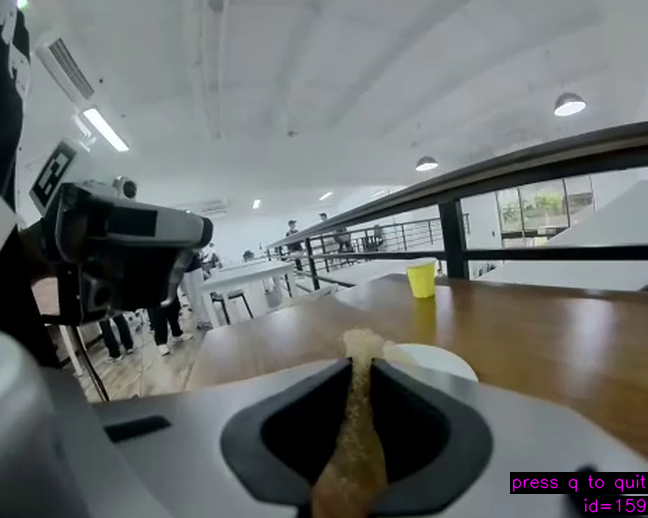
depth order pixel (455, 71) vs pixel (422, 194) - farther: Pixel (455, 71).
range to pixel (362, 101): 3.38 m.
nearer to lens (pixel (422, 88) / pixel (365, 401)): Pixel (365, 401).
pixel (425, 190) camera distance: 0.57 m.
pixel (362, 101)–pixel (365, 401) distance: 4.53 m.
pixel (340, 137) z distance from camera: 4.16 m.
